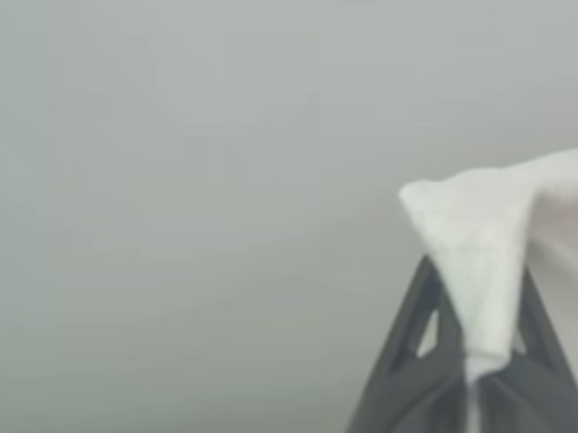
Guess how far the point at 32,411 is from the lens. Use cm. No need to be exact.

61

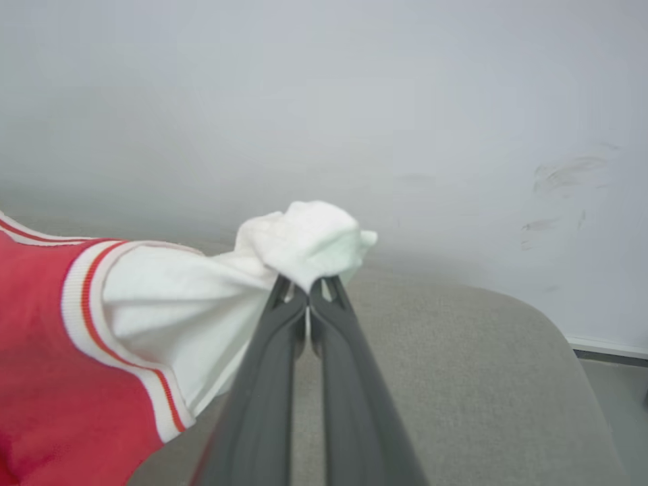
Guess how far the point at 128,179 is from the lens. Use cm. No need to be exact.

52

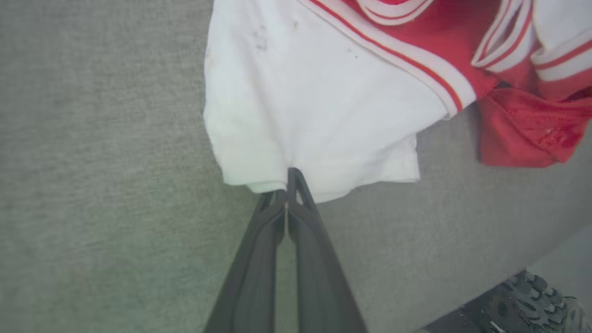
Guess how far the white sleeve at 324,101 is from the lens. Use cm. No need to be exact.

12

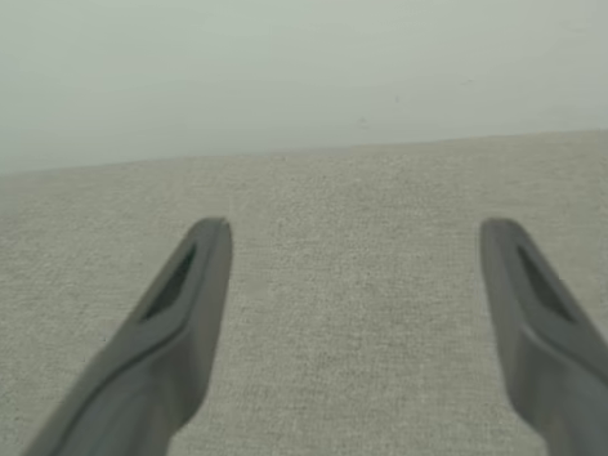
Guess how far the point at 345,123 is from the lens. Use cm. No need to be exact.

65

